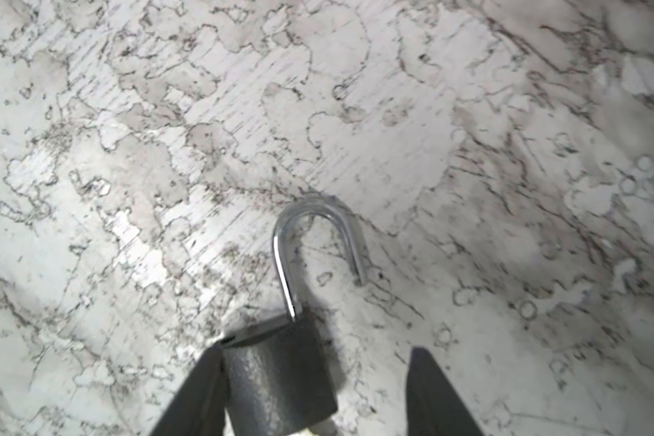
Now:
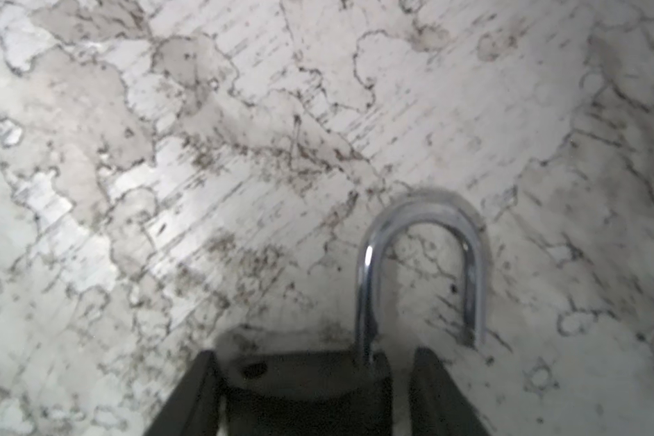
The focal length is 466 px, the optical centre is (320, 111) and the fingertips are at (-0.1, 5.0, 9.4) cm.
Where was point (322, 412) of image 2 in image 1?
[274, 343]
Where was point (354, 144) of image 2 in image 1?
[310, 183]
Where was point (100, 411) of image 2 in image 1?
[156, 368]
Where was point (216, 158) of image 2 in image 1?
[226, 196]
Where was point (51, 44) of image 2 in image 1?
[127, 132]
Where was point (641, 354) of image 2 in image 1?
[513, 317]
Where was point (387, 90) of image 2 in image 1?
[329, 148]
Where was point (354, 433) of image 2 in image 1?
[292, 355]
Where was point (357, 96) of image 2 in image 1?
[310, 153]
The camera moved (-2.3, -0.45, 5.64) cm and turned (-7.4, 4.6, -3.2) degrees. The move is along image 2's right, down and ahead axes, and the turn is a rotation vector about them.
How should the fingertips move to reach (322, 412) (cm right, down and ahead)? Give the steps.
In image 1: (274, 343)
Lens distortion: small
Without the rotation = (274, 343) rotated by (7.4, -4.6, 3.2) degrees = (228, 271)
Shift in y = 271 - 412 = -141 px
Pixels from centre = 271 - 111 = 160 px
Depth = (focal length * move down - pixels from centre * move ahead) / shift = (466 * (-0.45) - 160 * 5.64) / (-141) = (-209.7 - 902.4) / (-141) = -1112.1 / (-141) = 7.9 cm
Right of the camera ≈ 0.0 cm
Down from the camera ≈ 4.8 cm
From the fingertips = (right, down, depth) - fingertips = (0.0, 4.8, 7.9) - (-0.1, 5.0, 9.4) = (0.1, -0.2, -1.5) cm
Is that point where the fingertips would close? yes
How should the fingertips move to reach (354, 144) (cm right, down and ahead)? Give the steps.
In image 1: (310, 183)
Lens distortion: small
Without the rotation = (310, 183) rotated by (7.4, -4.6, 3.2) degrees = (270, 121)
Shift in x = 270 - 354 = -84 px
Pixels from centre = 270 - 320 = -50 px
Depth = (focal length * move right - pixels from centre * move ahead) / shift = (466 * (-2.3) - (-50) * 5.64) / (-84) = (-1071.8 - (-282)) / (-84) = -789.8 / (-84) = 9.4 cm
Right of the camera = (x - centre x) * depth / focal length = (354 - 320) * 9.4 / 466 = 0.7 cm
Down from the camera = (y - centre y) * depth / focal length = (144 - 111) * 9.4 / 466 = 0.7 cm
From the fingertips = (right, down, depth) - fingertips = (0.7, 0.7, 9.4) - (-0.1, 5.0, 9.4) = (0.8, -4.3, 0.0) cm
Is that point where the fingertips would close? no
